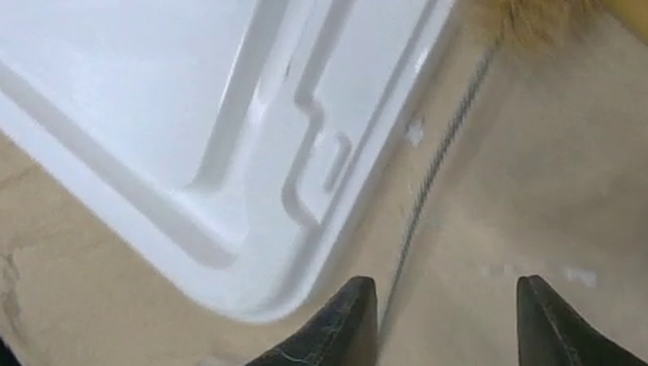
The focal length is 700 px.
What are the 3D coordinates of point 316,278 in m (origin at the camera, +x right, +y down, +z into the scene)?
(-0.002, 0.027, 0.196)

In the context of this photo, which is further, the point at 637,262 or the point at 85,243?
the point at 85,243

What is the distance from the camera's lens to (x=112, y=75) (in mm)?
213

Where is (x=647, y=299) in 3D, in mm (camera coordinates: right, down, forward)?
(74, 27, 149)

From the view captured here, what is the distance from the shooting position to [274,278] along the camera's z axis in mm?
195

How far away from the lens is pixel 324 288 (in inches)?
8.05

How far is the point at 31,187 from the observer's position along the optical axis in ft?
0.910

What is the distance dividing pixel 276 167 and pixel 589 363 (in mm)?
110

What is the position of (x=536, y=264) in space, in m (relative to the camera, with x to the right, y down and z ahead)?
(0.052, 0.020, 0.164)

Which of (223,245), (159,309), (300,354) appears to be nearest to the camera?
(300,354)

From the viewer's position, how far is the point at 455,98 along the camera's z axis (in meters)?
0.165

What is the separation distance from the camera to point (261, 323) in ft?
0.741

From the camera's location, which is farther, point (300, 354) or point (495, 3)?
point (495, 3)

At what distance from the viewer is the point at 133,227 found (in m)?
0.222

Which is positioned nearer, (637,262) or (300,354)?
(300,354)

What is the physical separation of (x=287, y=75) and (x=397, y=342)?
0.080 meters

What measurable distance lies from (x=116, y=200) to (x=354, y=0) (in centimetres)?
10.4

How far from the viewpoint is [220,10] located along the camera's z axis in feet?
0.599

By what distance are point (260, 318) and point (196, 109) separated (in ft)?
0.207

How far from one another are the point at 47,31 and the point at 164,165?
54 millimetres

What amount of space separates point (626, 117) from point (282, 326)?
126mm

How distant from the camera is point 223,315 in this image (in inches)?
8.42

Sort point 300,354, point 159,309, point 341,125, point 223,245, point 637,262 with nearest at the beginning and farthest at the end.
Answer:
point 300,354 → point 637,262 → point 341,125 → point 223,245 → point 159,309
